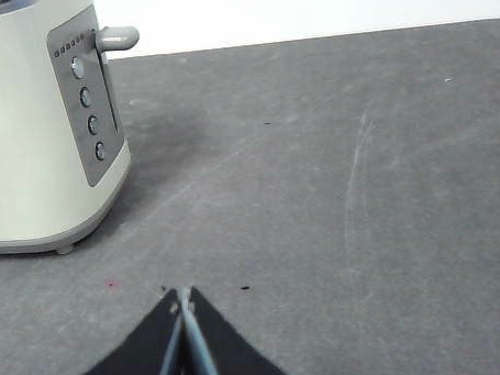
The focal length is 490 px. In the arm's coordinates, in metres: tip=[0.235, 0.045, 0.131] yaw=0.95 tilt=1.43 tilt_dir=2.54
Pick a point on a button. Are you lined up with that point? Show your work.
Button: at (78, 66)
Where the gripper would land if lowered straight down: below the image
Error right in the image ≈ -0.072 m
Error up in the image ≈ 0.246 m
Image right, in the arm's axes = (cos(yaw), sin(yaw)) = (cos(0.95), sin(0.95)) = (0.582, 0.813)
Image up, in the arm's axes = (-sin(yaw), cos(yaw)) = (-0.813, 0.582)
Move = error right · image right + error up · image up = -0.072 · (0.582, 0.813) + 0.246 · (-0.813, 0.582) = (-0.242, 0.085) m
Goal = tip + move = (0.235, 0.045) + (-0.242, 0.085) = (-0.007, 0.130) m
Distance to move = √((-0.242)² + 0.085²) = 0.256 m
Lined up (within 0.02 m)? 0.256 ≥ 0.02, so no
